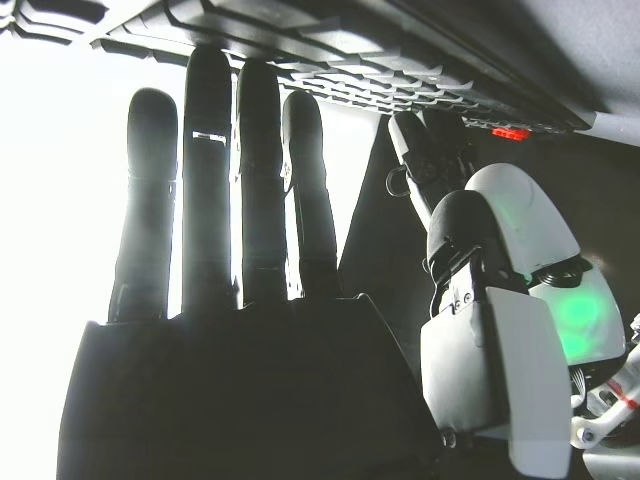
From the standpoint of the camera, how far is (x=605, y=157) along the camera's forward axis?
1.592ft

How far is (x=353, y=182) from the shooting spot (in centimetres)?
50.2

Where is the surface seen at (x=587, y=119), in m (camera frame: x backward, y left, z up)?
(-0.215, -0.189, 0.099)

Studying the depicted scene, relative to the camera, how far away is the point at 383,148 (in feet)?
1.64

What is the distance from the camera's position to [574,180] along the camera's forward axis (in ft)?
1.68

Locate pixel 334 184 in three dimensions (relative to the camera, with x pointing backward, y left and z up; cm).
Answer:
(-48.8, -2.0, 11.2)

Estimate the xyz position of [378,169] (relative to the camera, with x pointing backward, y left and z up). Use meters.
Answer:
(-0.509, -0.091, 0.141)

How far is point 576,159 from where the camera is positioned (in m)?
0.51

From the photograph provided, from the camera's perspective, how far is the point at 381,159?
1.658ft

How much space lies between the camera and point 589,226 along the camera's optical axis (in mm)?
516

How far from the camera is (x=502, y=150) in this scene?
544 millimetres

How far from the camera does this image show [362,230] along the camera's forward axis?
0.54 m
